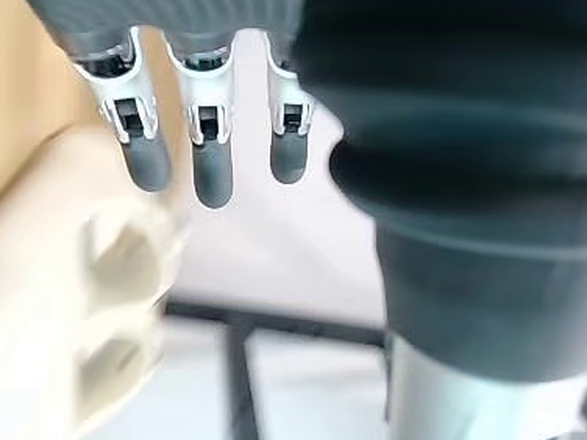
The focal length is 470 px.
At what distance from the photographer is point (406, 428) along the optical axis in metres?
0.075

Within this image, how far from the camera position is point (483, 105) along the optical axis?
0.050 m

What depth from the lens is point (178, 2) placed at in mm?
72

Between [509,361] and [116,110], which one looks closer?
[509,361]

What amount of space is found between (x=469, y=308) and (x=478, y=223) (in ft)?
0.041

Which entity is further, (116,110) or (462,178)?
(116,110)

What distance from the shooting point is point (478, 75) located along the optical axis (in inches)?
1.92

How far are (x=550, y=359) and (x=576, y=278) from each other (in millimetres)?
11

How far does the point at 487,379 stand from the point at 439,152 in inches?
1.23

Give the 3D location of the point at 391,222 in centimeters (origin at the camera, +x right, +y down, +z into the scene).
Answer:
(1.3, 0.0, 6.4)

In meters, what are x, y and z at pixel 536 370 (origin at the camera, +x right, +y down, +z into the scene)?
(0.030, 0.019, 0.060)

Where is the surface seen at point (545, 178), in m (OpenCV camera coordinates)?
(0.026, -0.004, 0.052)

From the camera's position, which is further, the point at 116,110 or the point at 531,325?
the point at 116,110

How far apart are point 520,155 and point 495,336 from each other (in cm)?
2.3

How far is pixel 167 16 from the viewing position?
2.97 inches

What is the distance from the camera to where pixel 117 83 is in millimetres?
115

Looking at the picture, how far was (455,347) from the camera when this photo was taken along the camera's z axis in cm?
6.4

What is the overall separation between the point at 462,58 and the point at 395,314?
0.123ft

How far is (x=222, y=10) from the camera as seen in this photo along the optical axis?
7.3 cm

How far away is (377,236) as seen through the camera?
0.247ft
